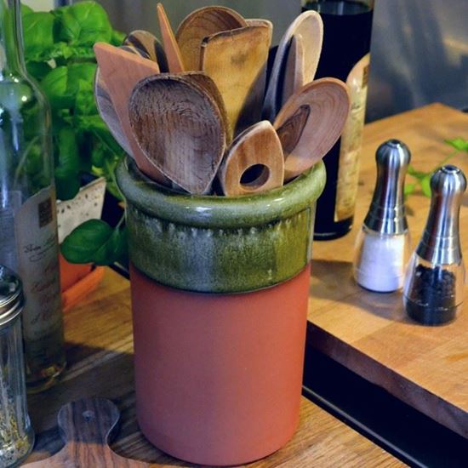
Between the dark wooden utensil located at [179, 129] and the point at [341, 306], the greater distance from the camera belongs to the point at [341, 306].
The depth of the pale wooden utensil located at [121, 92] is 94 cm.
In camera coordinates, the salt shaker located at [385, 225] has a depth of 120 cm.
The pale wooden utensil located at [121, 92] and the salt shaker located at [385, 225] sit about 35 cm from each other.
